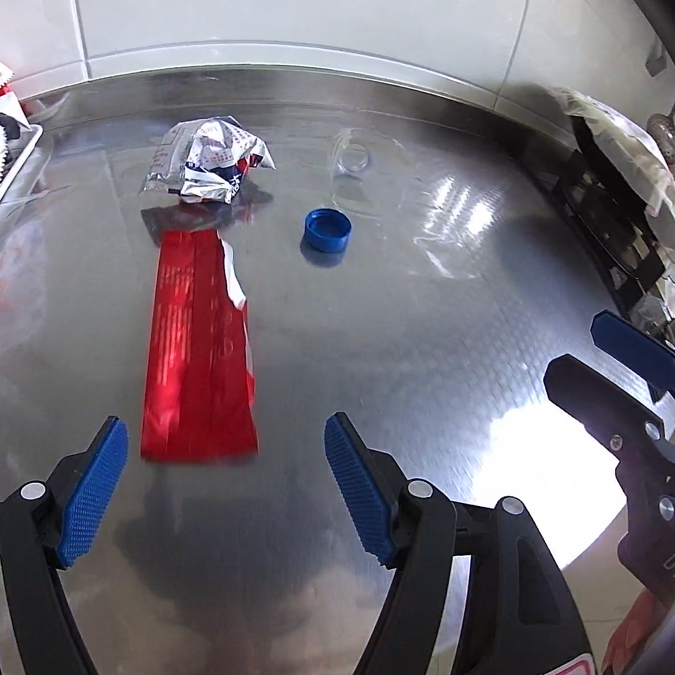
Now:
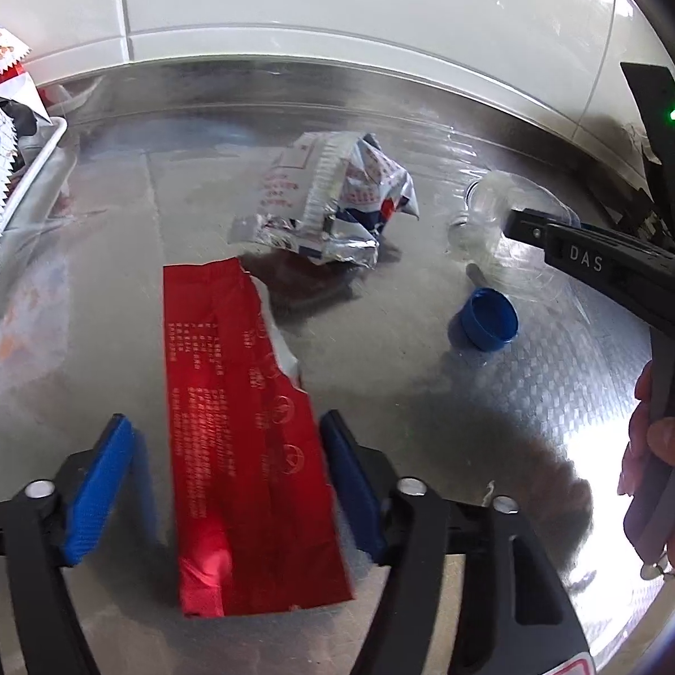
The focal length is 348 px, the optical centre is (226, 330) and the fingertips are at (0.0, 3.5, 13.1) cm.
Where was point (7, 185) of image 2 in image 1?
[1, 172]
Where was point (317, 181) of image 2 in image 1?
[177, 149]
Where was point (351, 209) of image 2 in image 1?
[216, 167]
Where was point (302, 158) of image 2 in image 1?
[172, 137]
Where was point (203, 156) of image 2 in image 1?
[138, 147]
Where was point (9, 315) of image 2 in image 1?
[1, 259]
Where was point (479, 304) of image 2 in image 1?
[322, 221]
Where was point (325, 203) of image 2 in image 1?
[181, 161]
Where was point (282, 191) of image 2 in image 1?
[159, 158]
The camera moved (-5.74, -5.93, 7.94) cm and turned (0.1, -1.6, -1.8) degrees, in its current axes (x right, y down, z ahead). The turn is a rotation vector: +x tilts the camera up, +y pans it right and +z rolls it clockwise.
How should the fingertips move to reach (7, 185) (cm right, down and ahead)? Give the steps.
In image 1: (1, 172)
Lens distortion: too large to triangulate
Depth ≈ 17.1 cm
Right of the camera ≈ -13.6 cm
Down from the camera ≈ -9.0 cm
From the fingertips = (right, down, depth) - fingertips = (-13.6, -9.0, 17.1) - (0.0, 3.5, 13.1) = (-13.6, -12.5, 4.0) cm
Would the fingertips close on that exact spot? no
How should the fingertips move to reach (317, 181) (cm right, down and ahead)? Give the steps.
In image 1: (177, 149)
Lens distortion: too large to triangulate
Depth ≈ 12.3 cm
Right of the camera ≈ 3.5 cm
Down from the camera ≈ -5.8 cm
From the fingertips = (right, down, depth) - fingertips = (3.5, -5.8, 12.3) - (0.0, 3.5, 13.1) = (3.5, -9.3, -0.8) cm
Would the fingertips close on that exact spot? no
